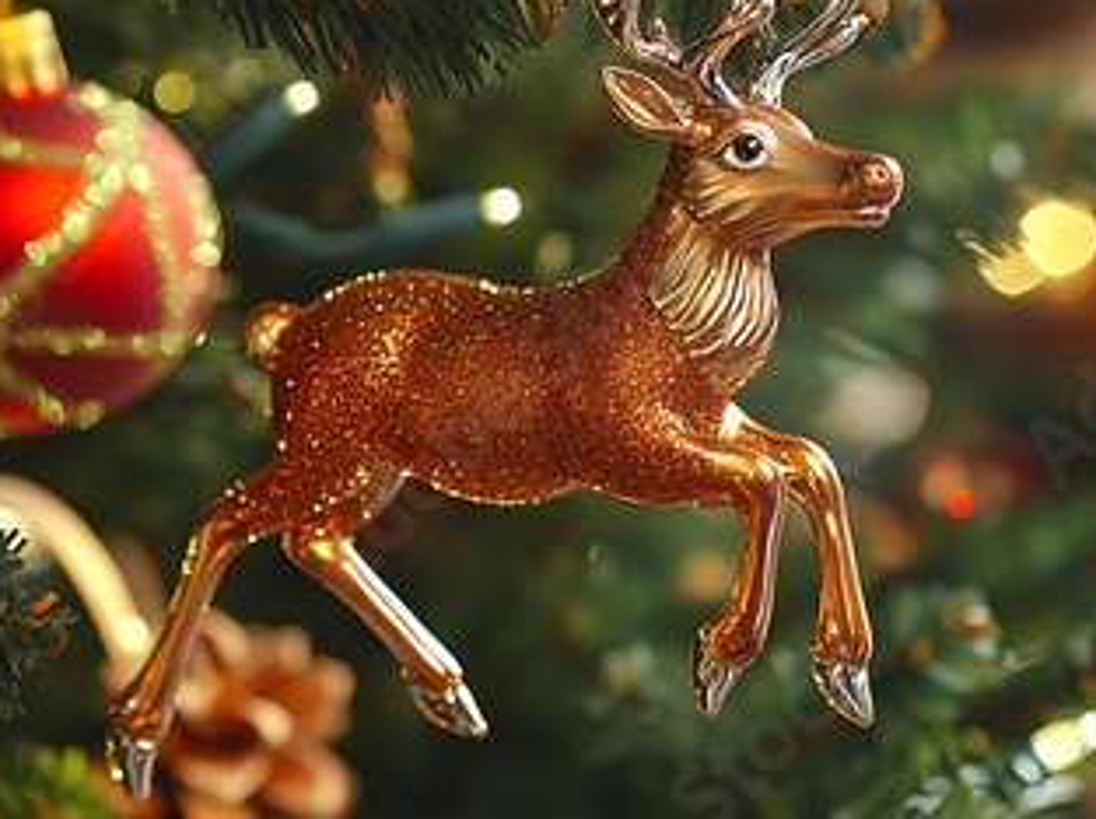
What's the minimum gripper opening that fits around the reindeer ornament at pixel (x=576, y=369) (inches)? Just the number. 3.5
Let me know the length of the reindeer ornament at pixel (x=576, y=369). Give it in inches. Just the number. 5.9
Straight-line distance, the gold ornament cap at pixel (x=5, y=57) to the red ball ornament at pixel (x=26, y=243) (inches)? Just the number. 1.3
